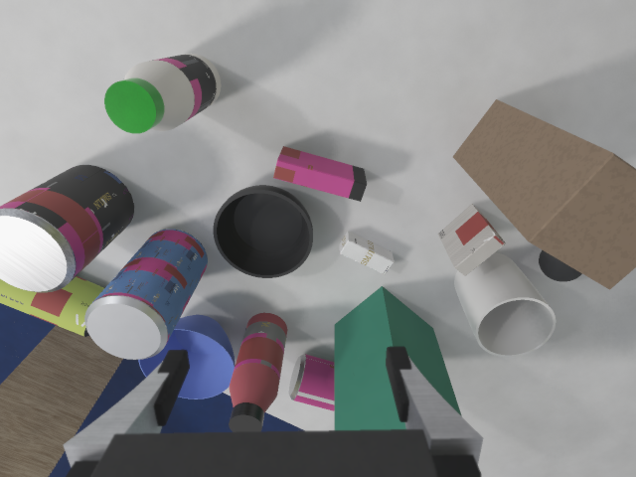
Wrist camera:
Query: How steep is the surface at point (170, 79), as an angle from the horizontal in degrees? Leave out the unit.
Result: 69
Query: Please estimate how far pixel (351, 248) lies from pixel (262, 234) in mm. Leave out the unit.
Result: 91
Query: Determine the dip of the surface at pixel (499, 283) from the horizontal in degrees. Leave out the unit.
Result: 89
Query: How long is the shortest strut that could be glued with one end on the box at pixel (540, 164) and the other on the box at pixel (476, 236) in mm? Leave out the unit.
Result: 27
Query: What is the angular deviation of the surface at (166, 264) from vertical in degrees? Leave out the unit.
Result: 0
